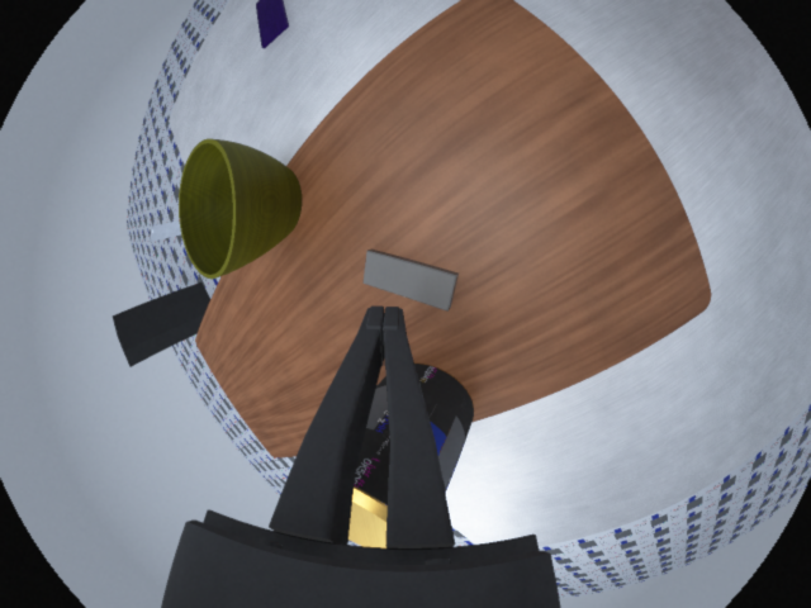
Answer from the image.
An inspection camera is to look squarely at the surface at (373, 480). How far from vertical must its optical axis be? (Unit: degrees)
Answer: 90°
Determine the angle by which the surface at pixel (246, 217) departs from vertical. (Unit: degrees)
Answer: 3°
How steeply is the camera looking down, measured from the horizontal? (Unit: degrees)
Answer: 59°
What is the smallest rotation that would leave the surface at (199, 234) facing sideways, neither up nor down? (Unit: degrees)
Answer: 6°
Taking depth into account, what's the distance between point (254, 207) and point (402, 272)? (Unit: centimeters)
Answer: 9.7 centimetres
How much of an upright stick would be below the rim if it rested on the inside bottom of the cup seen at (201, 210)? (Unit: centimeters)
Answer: 6.4 centimetres
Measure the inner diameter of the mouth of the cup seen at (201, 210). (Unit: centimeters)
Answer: 8.8 centimetres
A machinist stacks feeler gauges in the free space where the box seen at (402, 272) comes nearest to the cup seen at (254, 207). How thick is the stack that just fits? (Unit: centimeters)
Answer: 6.2 centimetres
